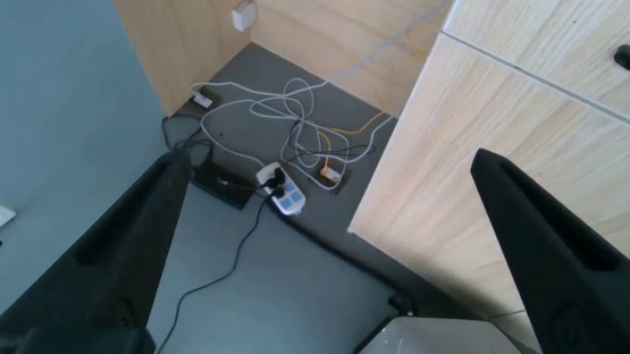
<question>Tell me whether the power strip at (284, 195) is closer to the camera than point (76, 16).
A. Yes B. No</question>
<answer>A</answer>
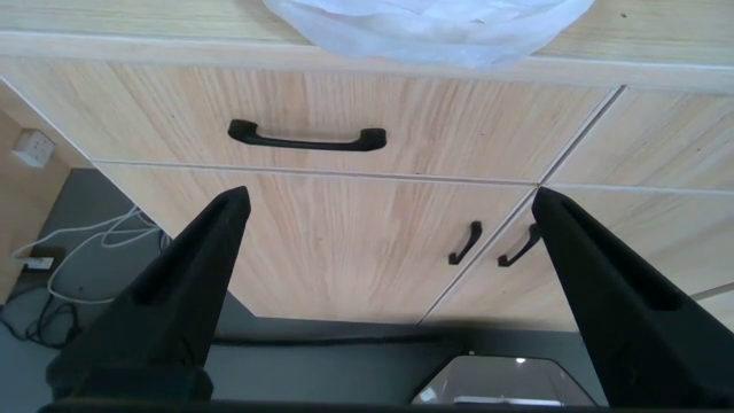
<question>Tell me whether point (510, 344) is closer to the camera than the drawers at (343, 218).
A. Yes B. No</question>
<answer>B</answer>
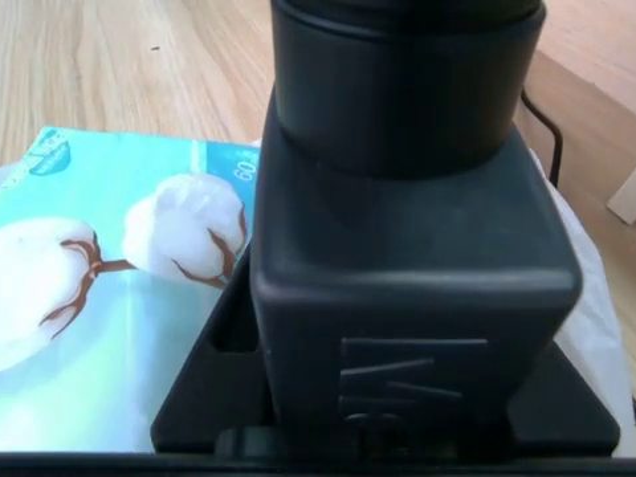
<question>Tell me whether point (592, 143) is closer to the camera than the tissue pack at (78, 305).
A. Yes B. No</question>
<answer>B</answer>
